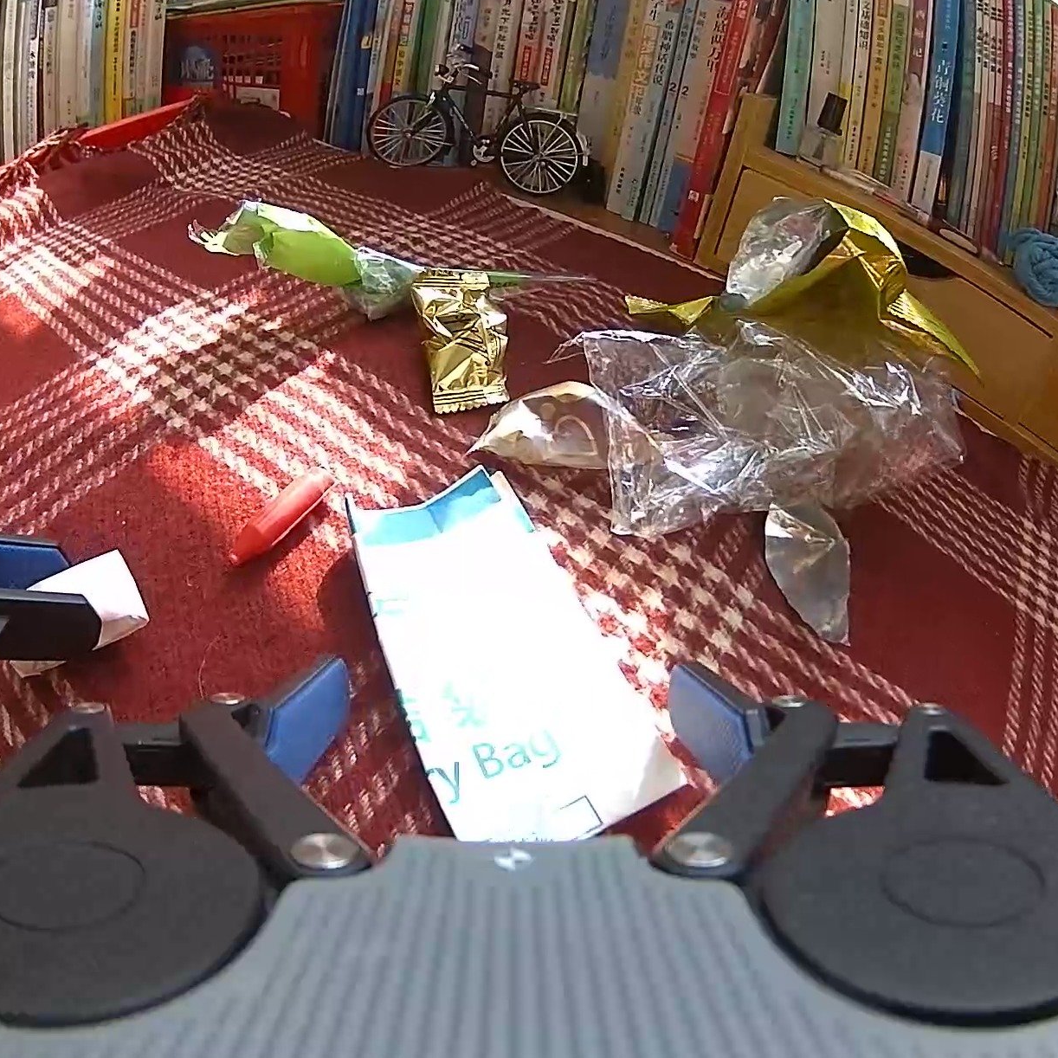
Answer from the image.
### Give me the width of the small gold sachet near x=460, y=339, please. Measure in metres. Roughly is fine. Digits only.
0.04

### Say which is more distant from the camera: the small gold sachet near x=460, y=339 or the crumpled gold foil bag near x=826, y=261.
small gold sachet

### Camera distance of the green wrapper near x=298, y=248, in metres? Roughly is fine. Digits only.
0.24

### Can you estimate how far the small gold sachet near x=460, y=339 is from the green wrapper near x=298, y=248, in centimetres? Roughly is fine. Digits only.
8

